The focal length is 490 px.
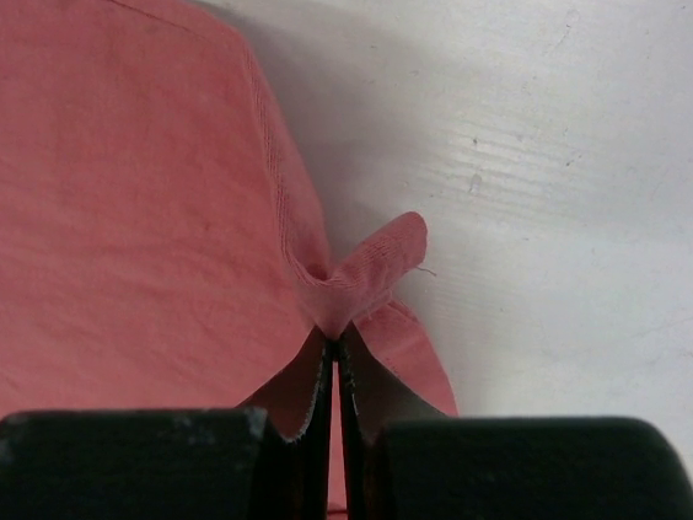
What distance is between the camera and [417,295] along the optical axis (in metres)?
0.212

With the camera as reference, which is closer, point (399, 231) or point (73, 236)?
point (399, 231)

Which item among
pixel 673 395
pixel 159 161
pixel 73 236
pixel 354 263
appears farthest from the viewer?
pixel 673 395

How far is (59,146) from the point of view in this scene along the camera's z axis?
0.603ft

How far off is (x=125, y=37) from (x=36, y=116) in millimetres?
50

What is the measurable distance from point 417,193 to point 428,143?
0.020 meters

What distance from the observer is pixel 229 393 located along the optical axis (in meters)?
0.253

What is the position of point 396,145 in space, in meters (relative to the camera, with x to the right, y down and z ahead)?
(0.018, -0.042, 0.176)

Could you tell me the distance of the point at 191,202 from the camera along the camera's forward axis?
19.3cm

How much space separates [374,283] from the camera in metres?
0.157

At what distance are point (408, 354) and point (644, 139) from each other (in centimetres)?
11.7

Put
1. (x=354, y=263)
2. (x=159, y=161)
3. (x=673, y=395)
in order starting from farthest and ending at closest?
1. (x=673, y=395)
2. (x=159, y=161)
3. (x=354, y=263)

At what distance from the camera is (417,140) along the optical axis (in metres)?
0.175

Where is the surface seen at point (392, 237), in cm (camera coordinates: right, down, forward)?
(1.6, -0.8, 16.7)

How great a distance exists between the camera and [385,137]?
0.572ft

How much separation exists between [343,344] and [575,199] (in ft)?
0.383

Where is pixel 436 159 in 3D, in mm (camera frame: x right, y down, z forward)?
(33, -37, 178)

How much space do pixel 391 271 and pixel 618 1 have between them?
109mm

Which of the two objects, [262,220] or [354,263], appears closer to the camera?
[354,263]

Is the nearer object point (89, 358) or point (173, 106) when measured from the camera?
point (173, 106)

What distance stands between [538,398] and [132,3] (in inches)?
9.52

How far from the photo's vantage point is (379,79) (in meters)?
0.164

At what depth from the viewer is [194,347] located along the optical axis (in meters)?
0.236
